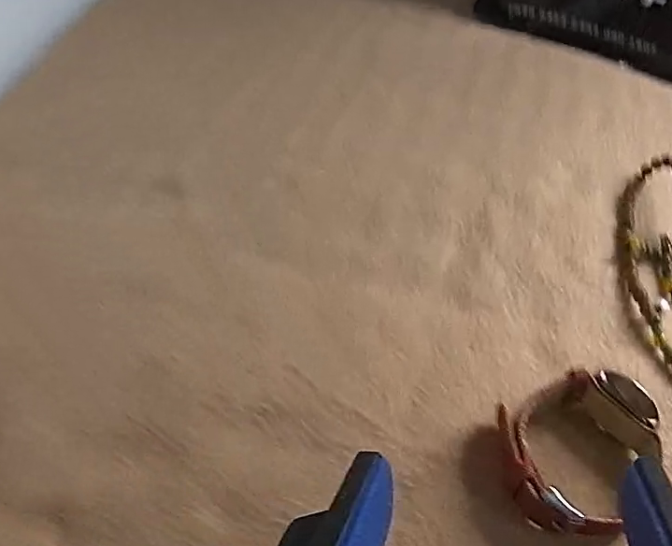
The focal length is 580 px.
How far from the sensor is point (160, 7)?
15.06 inches

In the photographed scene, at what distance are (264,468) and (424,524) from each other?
0.06m

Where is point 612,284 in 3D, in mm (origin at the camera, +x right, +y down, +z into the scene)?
(121, 4, 233)

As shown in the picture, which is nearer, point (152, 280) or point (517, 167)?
point (152, 280)

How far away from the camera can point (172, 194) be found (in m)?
0.27

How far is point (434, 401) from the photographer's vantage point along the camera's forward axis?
0.666 feet

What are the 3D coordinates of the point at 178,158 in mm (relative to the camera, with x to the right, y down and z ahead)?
(-82, -58, 283)

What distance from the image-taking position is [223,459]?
0.19 meters

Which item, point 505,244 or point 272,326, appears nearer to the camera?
point 272,326

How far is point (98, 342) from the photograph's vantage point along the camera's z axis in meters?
0.22

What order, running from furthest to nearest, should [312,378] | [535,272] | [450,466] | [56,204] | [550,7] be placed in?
[550,7] > [56,204] > [535,272] > [312,378] > [450,466]

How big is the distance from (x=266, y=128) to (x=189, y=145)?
0.04m

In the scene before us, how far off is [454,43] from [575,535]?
303 mm

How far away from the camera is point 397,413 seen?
20.1 cm

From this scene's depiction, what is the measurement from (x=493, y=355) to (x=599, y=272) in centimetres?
7.0

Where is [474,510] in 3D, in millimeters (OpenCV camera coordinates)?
(44, 80, 178)

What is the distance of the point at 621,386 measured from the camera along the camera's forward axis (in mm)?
180

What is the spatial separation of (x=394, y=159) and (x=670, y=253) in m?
0.14

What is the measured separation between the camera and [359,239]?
0.819ft

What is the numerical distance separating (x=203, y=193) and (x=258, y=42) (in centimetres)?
13.3

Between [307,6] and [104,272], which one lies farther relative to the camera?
[307,6]

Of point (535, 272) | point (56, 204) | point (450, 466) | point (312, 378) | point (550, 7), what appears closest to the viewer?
point (450, 466)

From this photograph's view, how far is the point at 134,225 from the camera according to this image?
0.845ft
